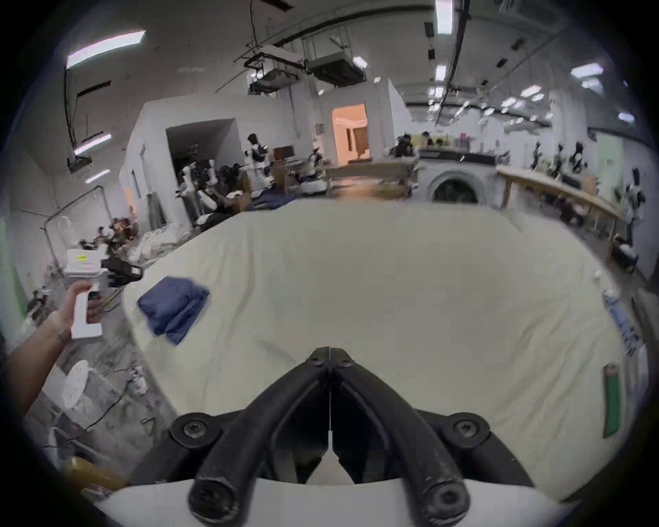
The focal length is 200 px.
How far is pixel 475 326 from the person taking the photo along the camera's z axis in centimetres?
26.8

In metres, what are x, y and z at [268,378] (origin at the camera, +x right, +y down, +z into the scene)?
(-0.093, 0.174, 0.253)

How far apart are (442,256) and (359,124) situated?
20.997ft

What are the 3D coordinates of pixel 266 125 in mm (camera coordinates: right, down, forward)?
(-1794, -3902, 4439)

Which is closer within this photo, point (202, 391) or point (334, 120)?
point (202, 391)

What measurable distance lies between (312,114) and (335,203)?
5818mm

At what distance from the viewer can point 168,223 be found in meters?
3.003

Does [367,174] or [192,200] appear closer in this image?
[367,174]

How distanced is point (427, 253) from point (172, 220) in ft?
14.078

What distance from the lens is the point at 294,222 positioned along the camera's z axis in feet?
2.687

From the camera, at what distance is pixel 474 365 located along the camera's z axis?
21.2cm

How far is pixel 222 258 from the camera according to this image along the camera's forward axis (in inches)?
24.15

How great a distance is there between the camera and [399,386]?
0.722 feet

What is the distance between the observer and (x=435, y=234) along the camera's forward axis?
567 millimetres

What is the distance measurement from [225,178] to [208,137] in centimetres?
178.5

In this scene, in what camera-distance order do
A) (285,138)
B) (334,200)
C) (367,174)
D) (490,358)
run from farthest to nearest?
(285,138) → (367,174) → (334,200) → (490,358)

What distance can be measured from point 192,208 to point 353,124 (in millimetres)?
5212

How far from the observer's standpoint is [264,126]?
440.0cm

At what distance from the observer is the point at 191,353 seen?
0.293 m

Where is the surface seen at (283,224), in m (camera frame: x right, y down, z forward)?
(-0.200, -0.168, 0.816)

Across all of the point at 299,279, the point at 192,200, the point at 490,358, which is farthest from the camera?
the point at 192,200

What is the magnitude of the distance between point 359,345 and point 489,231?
627mm

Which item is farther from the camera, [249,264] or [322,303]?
[249,264]
